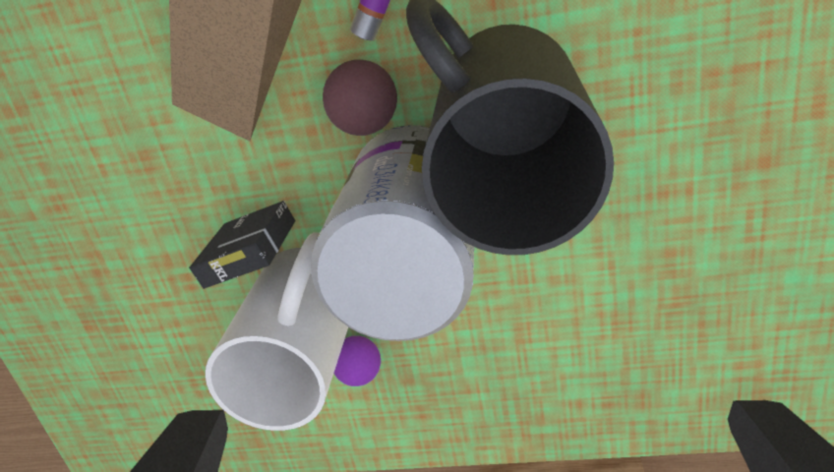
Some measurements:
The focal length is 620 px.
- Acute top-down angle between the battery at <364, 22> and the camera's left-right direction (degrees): 66°
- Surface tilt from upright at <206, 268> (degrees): 88°
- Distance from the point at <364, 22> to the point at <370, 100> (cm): 4.2 centimeters
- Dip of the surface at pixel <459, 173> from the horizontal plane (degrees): 90°
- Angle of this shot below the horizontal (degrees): 61°
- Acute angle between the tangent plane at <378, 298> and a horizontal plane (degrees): 0°
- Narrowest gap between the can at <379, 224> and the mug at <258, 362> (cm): 1.4 centimeters
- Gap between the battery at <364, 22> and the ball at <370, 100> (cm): 1.0 centimeters
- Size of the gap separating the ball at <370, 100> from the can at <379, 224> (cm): 0.6 centimeters
